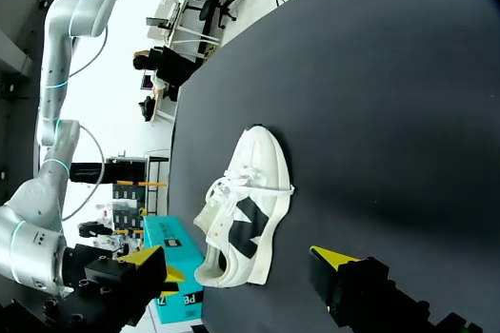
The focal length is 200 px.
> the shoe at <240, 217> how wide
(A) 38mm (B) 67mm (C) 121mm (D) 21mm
C
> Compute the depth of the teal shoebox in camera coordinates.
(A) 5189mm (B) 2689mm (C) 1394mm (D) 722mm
D
